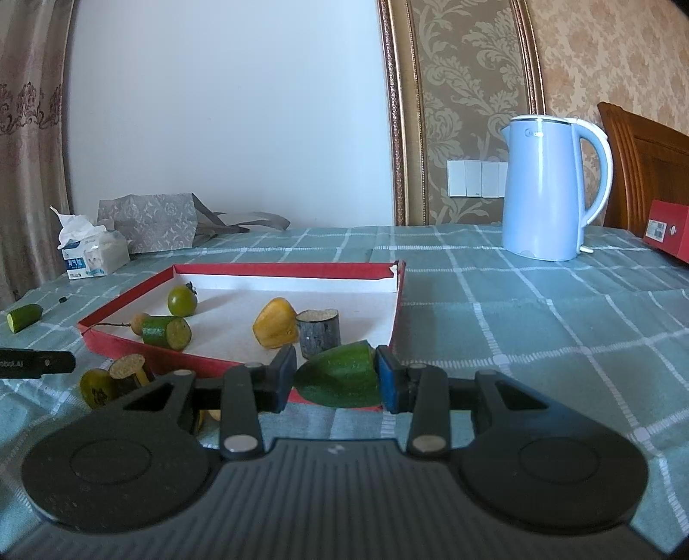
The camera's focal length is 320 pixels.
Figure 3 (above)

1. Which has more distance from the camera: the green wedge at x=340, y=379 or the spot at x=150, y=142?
The spot at x=150, y=142 is farther.
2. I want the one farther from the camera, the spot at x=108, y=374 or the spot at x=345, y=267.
The spot at x=345, y=267 sits farther back.
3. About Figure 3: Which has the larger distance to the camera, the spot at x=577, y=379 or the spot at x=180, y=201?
It's the spot at x=180, y=201.
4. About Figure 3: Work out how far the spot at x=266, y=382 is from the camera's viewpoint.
It's about 9.2 centimetres away.
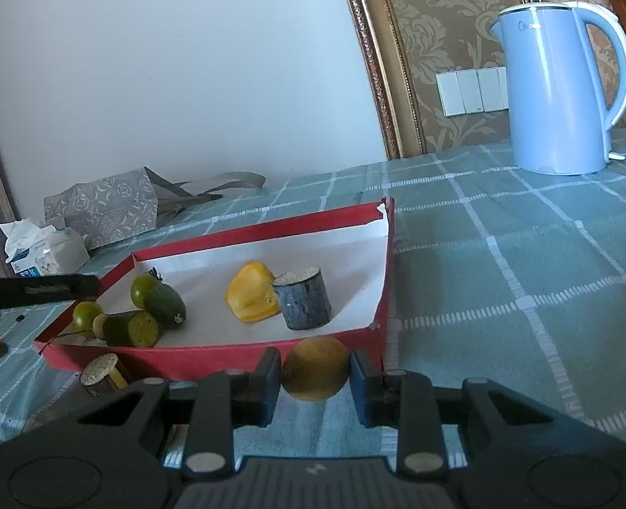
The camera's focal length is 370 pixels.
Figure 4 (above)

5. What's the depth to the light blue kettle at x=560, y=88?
Its depth is about 36.5 centimetres.
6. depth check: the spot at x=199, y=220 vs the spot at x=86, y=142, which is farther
The spot at x=86, y=142, it's more distant.
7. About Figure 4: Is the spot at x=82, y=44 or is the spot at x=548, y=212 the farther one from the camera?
It would be the spot at x=82, y=44.
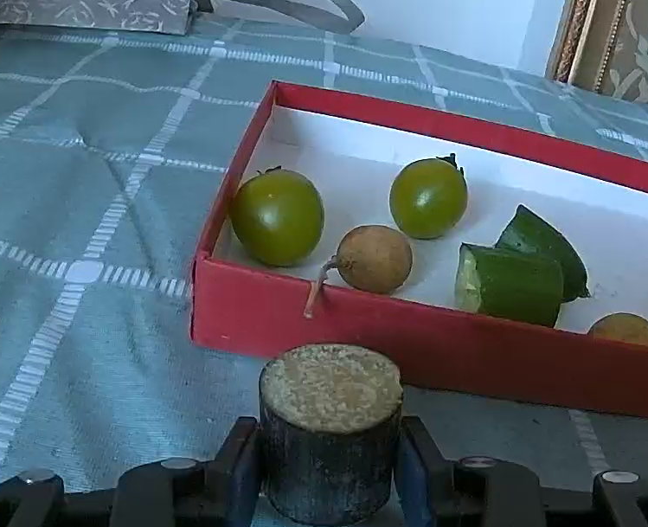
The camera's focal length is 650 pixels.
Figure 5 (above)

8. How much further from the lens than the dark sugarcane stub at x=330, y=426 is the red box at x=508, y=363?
Just about 6.5 centimetres.
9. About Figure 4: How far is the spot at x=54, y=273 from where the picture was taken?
The camera is 53.6 centimetres from the spot at x=54, y=273.
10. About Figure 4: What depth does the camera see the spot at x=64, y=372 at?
It's about 27.7 centimetres away.
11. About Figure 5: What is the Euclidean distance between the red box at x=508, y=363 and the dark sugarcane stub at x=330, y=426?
~8.6 centimetres
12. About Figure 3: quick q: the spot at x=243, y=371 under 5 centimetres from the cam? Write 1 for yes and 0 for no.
0
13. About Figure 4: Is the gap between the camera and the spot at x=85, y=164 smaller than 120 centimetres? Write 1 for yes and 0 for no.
1
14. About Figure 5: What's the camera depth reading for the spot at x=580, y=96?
That's 65.5 centimetres.
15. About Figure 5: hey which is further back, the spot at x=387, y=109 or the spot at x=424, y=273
The spot at x=387, y=109 sits farther back.
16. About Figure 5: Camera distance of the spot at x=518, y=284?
Maybe 21.4 centimetres.
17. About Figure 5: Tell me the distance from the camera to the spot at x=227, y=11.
The depth is 65.6 centimetres.
